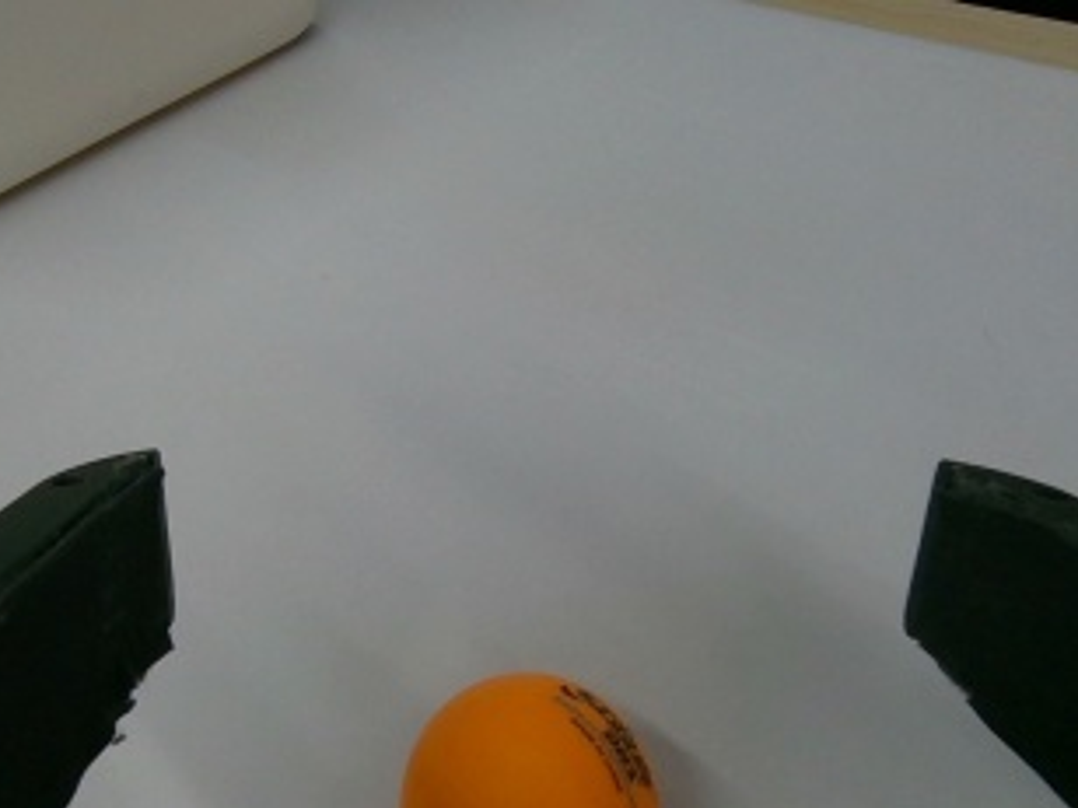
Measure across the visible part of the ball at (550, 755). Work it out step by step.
Real size ≈ 3.5 cm
Edges: (411, 755), (645, 755)
Size in the image = 645 − 411 = 234 px
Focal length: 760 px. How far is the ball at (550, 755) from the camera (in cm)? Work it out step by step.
Depth = focal length × real size / size in the image = 760 × 3.5 / 234 = 11.4 cm
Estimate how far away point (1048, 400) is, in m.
0.181
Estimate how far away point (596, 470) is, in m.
0.181
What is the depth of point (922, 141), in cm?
25.1
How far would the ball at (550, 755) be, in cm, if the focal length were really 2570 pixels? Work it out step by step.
Depth = focal length × real size / size in the image = 2570 × 3.5 / 234 = 38.4 cm
